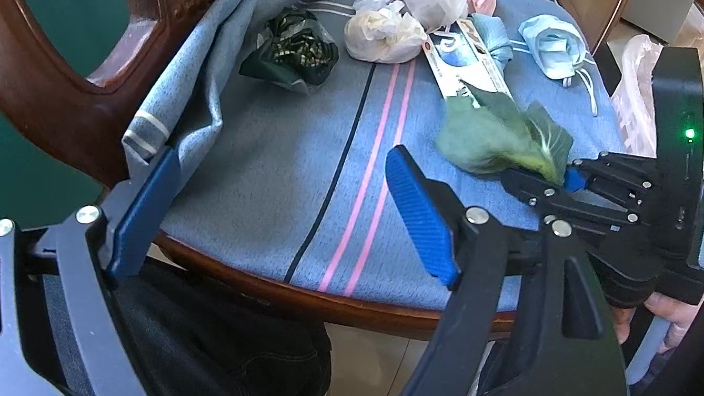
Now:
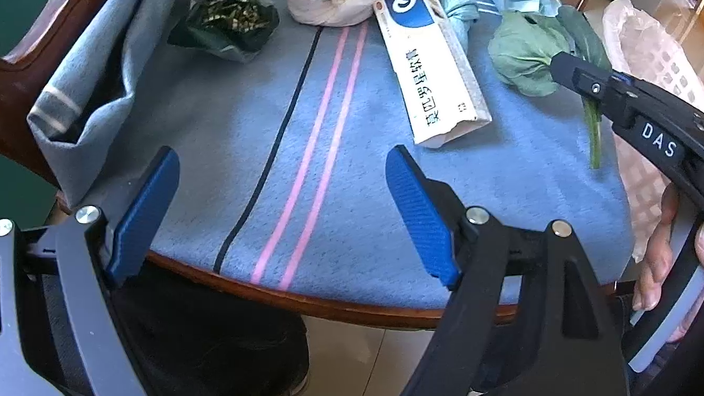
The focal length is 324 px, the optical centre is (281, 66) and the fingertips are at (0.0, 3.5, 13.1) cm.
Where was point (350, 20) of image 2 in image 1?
[400, 58]
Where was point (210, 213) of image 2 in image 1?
[280, 231]
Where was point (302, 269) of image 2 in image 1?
[364, 278]
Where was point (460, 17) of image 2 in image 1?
[498, 57]
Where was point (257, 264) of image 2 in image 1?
[325, 274]
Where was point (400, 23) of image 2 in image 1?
[447, 62]
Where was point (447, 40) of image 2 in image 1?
[490, 75]
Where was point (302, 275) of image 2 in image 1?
[364, 282]
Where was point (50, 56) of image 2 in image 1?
[135, 82]
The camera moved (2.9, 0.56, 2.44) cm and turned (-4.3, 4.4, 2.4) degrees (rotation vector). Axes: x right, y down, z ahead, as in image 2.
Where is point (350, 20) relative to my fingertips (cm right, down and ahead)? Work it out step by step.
Same point in image 1: (400, 58)
Lens distortion: too large to triangulate
Depth: about 26.0 cm
Right of the camera: about 5.7 cm
Down from the camera: about -3.8 cm
From the fingertips = (right, down, depth) - fingertips = (5.7, -3.8, 26.0) - (0.0, 3.5, 13.1) = (5.7, -7.3, 12.9) cm
Would the fingertips close on that exact spot? no
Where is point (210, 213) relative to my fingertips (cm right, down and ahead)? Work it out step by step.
Same point in image 1: (280, 231)
Lens distortion: too large to triangulate
Depth: about 16.3 cm
Right of the camera: about -3.9 cm
Down from the camera: about 8.1 cm
From the fingertips = (right, down, depth) - fingertips = (-3.9, 8.1, 16.3) - (0.0, 3.5, 13.1) = (-3.9, 4.6, 3.2) cm
Would the fingertips close on that exact spot? no
